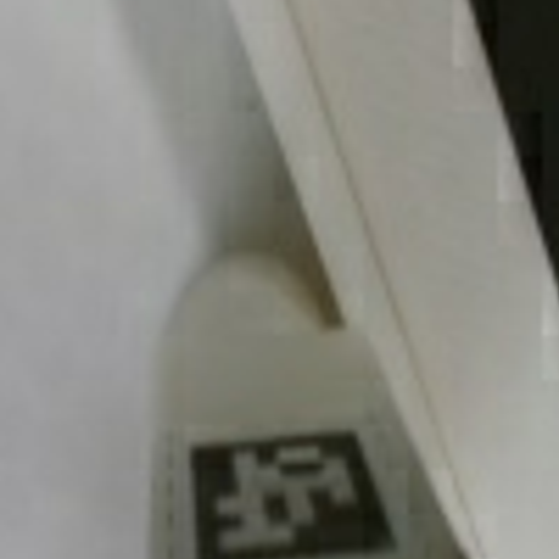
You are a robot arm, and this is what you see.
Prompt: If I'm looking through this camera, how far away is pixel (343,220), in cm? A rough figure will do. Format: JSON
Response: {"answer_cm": 13}

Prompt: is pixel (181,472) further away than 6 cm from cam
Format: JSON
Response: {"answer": true}

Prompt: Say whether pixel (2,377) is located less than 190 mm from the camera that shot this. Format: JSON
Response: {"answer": true}

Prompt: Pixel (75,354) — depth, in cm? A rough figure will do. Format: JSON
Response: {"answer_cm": 15}

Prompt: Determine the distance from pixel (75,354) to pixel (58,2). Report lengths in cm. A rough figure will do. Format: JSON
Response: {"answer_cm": 3}

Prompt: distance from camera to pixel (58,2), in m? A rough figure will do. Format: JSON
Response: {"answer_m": 0.14}

